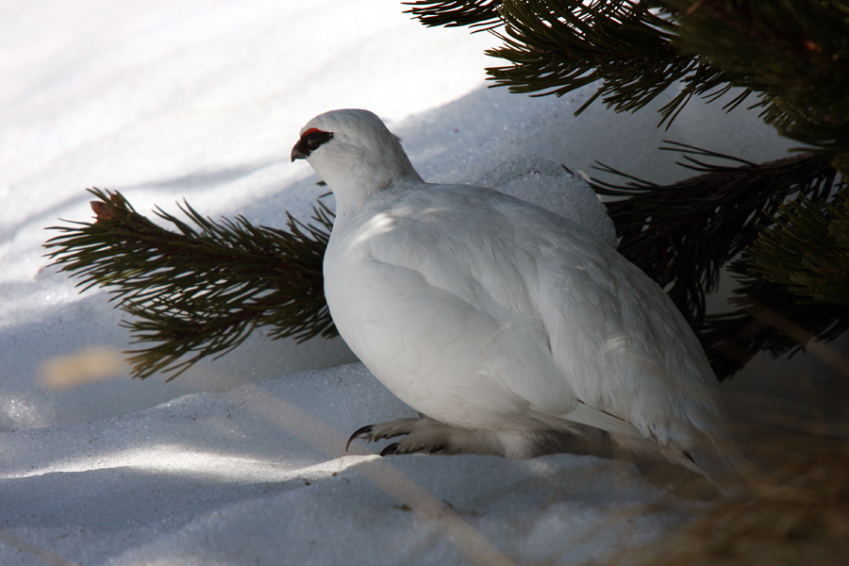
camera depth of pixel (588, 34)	42.5 cm
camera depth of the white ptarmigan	46.2 cm
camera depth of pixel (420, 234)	49.1 cm
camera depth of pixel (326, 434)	58.4 cm
